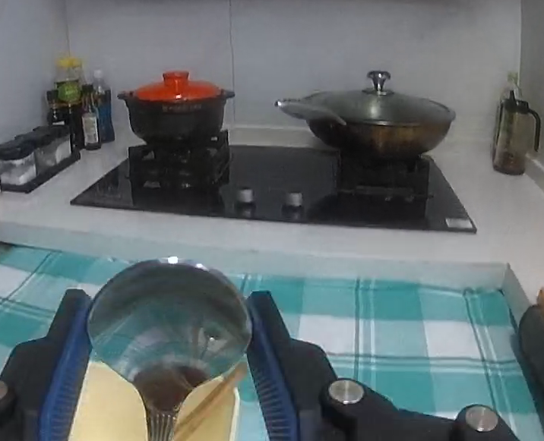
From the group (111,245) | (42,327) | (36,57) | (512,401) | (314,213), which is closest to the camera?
(512,401)

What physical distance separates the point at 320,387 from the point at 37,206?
85.2 centimetres

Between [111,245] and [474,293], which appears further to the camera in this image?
[111,245]

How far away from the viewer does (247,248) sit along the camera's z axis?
70.7 cm

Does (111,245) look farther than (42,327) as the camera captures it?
Yes

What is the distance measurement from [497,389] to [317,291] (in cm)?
30.5

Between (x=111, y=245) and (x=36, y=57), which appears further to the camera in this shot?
(x=36, y=57)

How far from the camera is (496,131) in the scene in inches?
43.10

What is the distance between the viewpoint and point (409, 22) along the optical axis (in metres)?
1.061

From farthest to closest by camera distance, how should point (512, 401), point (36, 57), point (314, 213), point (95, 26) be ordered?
point (95, 26)
point (36, 57)
point (314, 213)
point (512, 401)

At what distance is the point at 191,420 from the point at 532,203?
828 mm

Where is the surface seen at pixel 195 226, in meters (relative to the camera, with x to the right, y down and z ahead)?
(-0.126, 0.010, 0.767)

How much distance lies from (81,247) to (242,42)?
0.682 m

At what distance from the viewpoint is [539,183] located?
37.72 inches

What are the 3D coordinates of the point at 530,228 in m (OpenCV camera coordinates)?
(0.481, 0.026, 0.766)

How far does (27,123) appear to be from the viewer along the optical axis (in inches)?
39.67

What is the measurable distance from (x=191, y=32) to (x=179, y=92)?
0.333 m

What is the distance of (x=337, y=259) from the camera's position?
2.287 ft

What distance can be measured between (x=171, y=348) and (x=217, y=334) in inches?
0.43

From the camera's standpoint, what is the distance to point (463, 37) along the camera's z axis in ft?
3.465

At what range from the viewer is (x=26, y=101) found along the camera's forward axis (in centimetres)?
99.3

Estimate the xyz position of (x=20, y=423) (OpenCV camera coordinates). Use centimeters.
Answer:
(-4.1, 3.7, 6.8)

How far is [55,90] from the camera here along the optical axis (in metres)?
1.057
